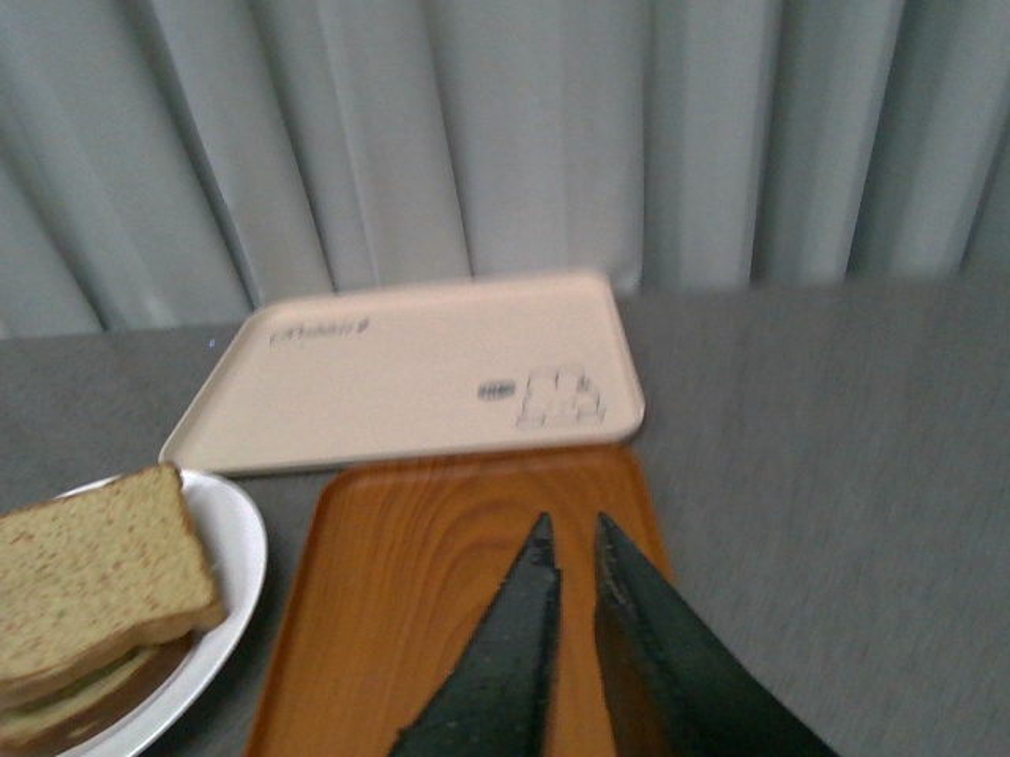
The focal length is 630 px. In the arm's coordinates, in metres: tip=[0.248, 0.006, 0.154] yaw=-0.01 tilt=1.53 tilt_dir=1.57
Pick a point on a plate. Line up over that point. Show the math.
Plate: at (237, 560)
Where the gripper would land: below the picture
Gap right in the picture ~ -0.192 m
Gap up in the picture ~ 0.183 m
Picture right, in the arm's axes = (cos(yaw), sin(yaw)) = (cos(-0.01), sin(-0.01)) = (1.000, -0.010)
Picture up, in the arm's axes = (-sin(yaw), cos(yaw)) = (0.010, 1.000)
Move = gap right * picture right + gap up * picture up = -0.192 * (1.000, -0.010) + 0.183 * (0.010, 1.000) = (-0.190, 0.185) m
Goal = tip + move = (0.248, 0.006) + (-0.190, 0.185) = (0.058, 0.191) m
Length of the move = sqrt((-0.190)**2 + 0.185**2) = 0.265 m
Lined up before the move (within 0.02 m)? 0.265 >= 0.02, so no
